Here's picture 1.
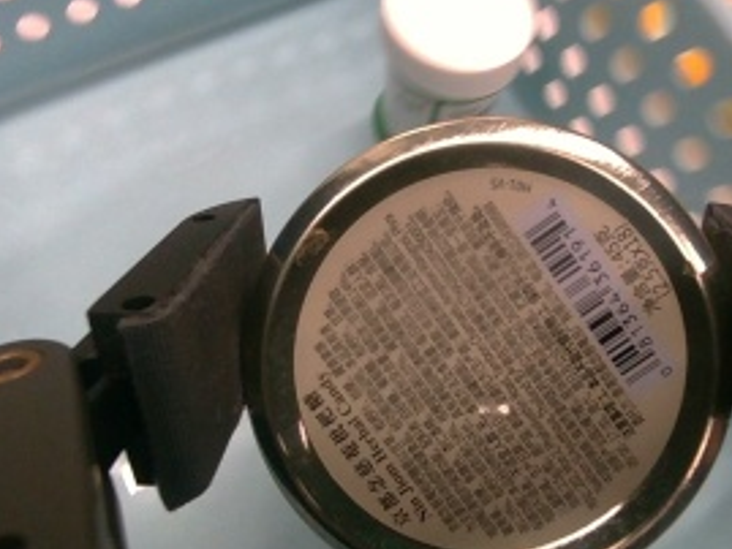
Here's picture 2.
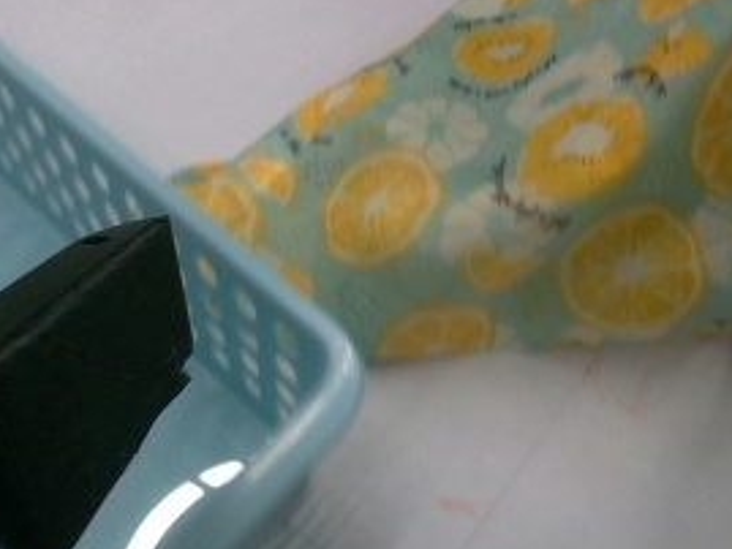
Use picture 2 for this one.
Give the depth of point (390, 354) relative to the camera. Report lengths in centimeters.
Point (390, 354) sits about 22.3 cm away.
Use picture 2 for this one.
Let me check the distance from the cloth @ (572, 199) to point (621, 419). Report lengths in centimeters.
Around 9.4 cm.
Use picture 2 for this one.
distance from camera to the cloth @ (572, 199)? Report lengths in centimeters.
Looks like 18.8 cm.
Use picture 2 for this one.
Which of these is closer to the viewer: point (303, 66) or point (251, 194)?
Should be point (251, 194).
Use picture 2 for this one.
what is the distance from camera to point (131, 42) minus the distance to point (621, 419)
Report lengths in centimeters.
Around 9.7 cm deeper.
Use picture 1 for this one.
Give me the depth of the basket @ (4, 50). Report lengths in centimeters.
About 19.5 cm.
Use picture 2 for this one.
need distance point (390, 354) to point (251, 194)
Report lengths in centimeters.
8.4 cm
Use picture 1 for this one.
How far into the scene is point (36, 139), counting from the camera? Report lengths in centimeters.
Maybe 20.5 cm.
